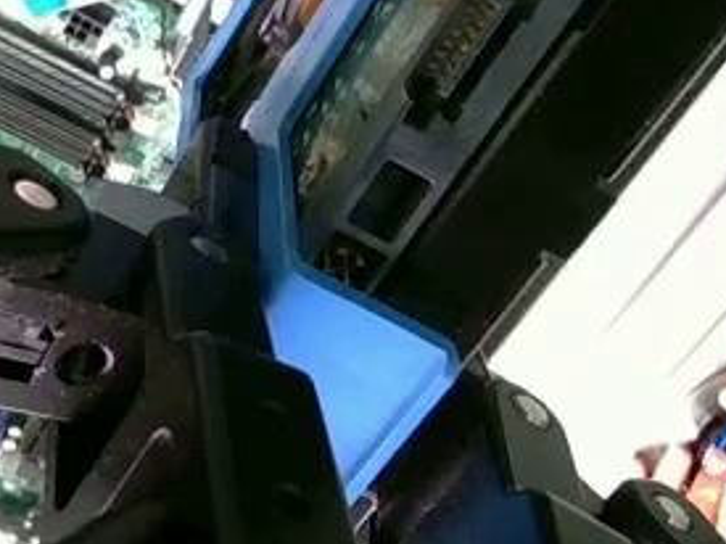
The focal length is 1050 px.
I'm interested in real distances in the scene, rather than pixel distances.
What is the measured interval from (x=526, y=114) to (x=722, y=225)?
0.35m

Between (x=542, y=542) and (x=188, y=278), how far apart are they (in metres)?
0.04

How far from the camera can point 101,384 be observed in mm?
109

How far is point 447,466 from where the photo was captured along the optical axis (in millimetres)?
128

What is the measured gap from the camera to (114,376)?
0.11 m

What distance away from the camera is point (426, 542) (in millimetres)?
123

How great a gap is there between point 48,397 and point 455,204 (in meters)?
0.06

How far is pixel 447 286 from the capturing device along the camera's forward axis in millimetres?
138

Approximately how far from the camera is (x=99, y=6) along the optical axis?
0.36 m

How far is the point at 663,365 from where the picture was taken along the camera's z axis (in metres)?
0.48

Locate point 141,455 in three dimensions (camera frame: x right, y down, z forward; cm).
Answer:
(-2.1, 1.7, 9.5)

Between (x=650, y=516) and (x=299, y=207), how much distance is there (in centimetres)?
6.0

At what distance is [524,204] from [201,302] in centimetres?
4.6

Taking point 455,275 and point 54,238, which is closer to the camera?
point 54,238

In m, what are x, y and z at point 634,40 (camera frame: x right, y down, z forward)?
(0.031, -0.026, 0.123)

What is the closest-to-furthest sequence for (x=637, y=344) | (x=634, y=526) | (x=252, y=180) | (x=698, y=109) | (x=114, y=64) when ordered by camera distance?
(x=634, y=526) → (x=252, y=180) → (x=114, y=64) → (x=698, y=109) → (x=637, y=344)

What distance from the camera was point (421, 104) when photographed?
131 mm

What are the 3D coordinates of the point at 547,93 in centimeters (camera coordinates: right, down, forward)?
(2.1, -2.1, 12.7)

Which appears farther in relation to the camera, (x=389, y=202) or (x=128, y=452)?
(x=389, y=202)

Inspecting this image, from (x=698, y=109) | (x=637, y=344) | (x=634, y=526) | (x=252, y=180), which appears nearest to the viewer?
(x=634, y=526)

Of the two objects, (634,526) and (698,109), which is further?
(698,109)

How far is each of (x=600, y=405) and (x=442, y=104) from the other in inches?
15.13

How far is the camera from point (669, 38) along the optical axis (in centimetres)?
12.3
